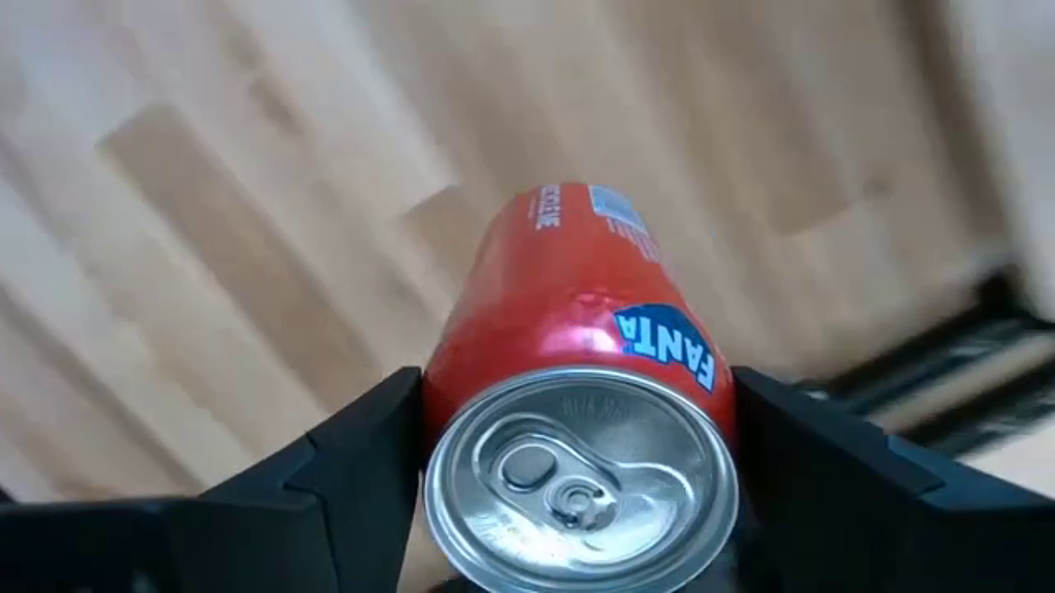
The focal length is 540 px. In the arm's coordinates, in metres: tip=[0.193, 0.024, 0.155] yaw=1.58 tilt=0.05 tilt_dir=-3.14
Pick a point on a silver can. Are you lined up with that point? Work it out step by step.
Silver can: pixel (581, 476)
Going straight down, the gripper lands at: (589, 388)
Error right in the image ~ -0.003 m
Error up in the image ~ -0.005 m
Image right, in the arm's axes = (cos(yaw), sin(yaw)) = (cos(1.58), sin(1.58)) = (-0.009, 1.000)
Image up, in the arm's axes = (-sin(yaw), cos(yaw)) = (-1.000, -0.009)
Move = error right * image right + error up * image up = -0.003 * (-0.009, 1.000) + (-0.005) * (-1.000, -0.009) = (0.005, -0.003) m
Target = tip + move = (0.193, 0.024) + (0.005, -0.003) = (0.198, 0.021) m
Distance to move = sqrt(0.005**2 + (-0.003)**2) = 0.006 m
Lined up (within 0.02 m)? 0.006 < 0.02, so yes
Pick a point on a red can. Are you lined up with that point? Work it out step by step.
Red can: pixel (587, 312)
Going straight down, the gripper lands at: (589, 388)
Error right in the image ~ -0.003 m
Error up in the image ~ 0.022 m
Image right, in the arm's axes = (cos(yaw), sin(yaw)) = (cos(1.58), sin(1.58)) = (-0.009, 1.000)
Image up, in the arm's axes = (-sin(yaw), cos(yaw)) = (-1.000, -0.009)
Move = error right * image right + error up * image up = -0.003 * (-0.009, 1.000) + 0.022 * (-1.000, -0.009) = (-0.022, -0.003) m
Target = tip + move = (0.193, 0.024) + (-0.022, -0.003) = (0.171, 0.021) m
Distance to move = sqrt((-0.022)**2 + (-0.003)**2) = 0.022 m
Lined up (within 0.02 m)? 0.022 >= 0.02, so no
